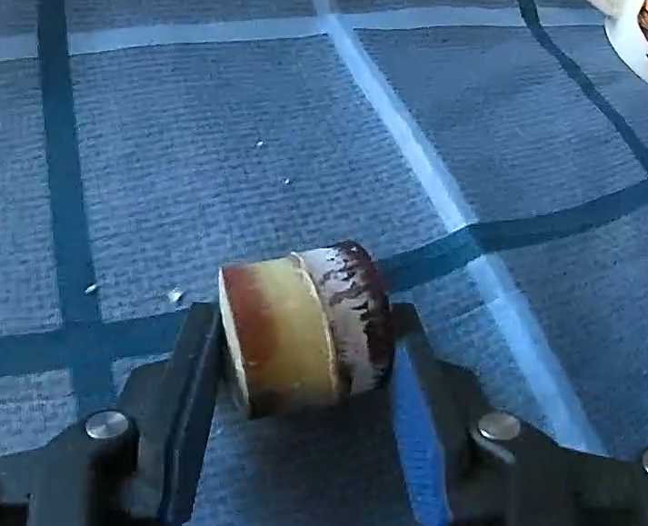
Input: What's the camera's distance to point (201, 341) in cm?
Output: The distance between the lens and point (201, 341) is 10.5 centimetres.
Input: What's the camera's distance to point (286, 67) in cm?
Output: The distance between the lens and point (286, 67) is 18.2 centimetres.
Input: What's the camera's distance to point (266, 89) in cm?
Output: The distance between the lens and point (266, 89) is 17.5 centimetres.
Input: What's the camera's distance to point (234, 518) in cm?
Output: The distance between the lens and point (234, 518) is 11.0 centimetres.
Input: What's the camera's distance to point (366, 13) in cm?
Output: The distance between the lens and point (366, 13) is 20.4 centimetres.
